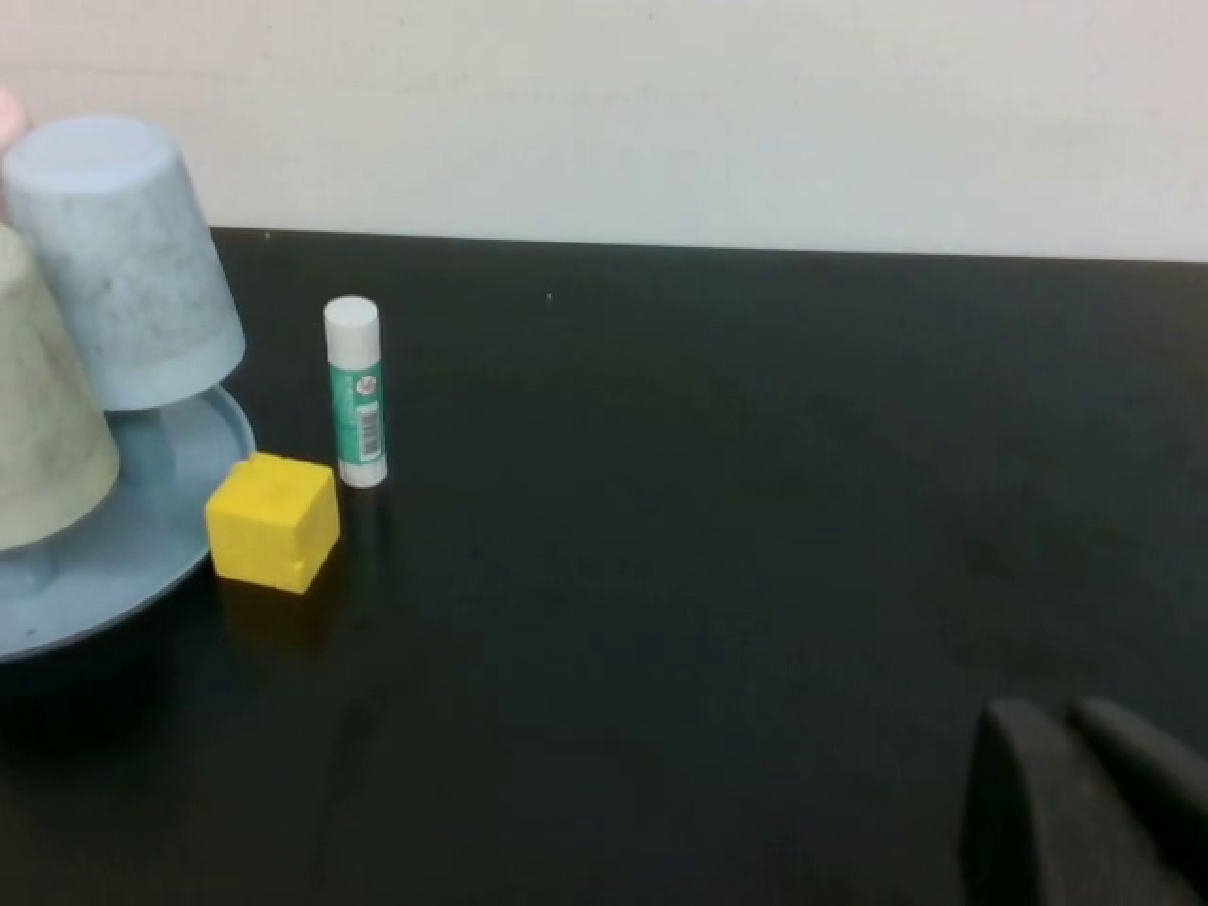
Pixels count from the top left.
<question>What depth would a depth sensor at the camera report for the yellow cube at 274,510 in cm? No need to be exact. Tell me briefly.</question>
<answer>Around 39 centimeters.</answer>
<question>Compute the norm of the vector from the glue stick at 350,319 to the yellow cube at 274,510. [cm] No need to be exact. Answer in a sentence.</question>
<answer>I get 7 centimeters.</answer>
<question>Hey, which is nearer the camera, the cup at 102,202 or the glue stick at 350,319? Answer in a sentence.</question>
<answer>I'd say the cup.</answer>
